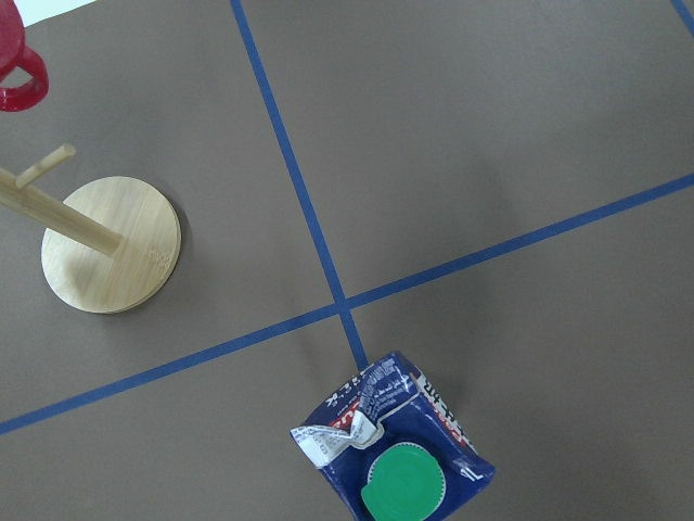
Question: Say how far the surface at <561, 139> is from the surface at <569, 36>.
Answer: 10.8 cm

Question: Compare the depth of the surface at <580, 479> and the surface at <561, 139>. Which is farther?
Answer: The surface at <561, 139>

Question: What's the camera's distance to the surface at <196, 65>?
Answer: 50.0 cm

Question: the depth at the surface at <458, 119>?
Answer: 46.4 cm

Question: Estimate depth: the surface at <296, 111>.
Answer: 47.9 cm

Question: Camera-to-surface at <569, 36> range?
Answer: 47.5 cm

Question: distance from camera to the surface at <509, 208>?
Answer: 44.1 cm

